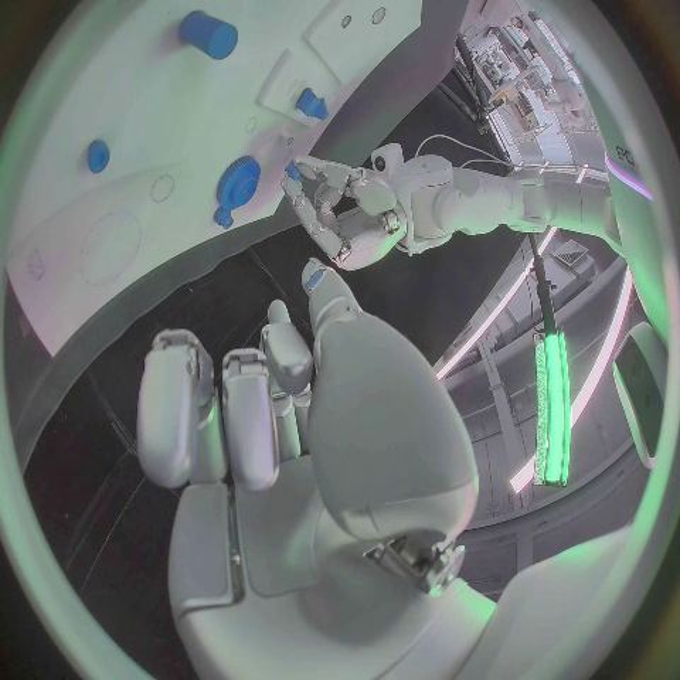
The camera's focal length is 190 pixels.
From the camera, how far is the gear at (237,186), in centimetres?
Estimated at 17.8cm.
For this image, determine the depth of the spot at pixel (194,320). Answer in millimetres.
Approximately 647mm.
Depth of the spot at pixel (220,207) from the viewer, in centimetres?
19.7cm, roughly.
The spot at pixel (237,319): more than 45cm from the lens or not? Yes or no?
Yes.
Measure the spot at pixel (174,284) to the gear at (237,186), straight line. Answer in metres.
They're about 0.153m apart.
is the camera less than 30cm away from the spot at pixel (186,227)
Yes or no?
Yes.
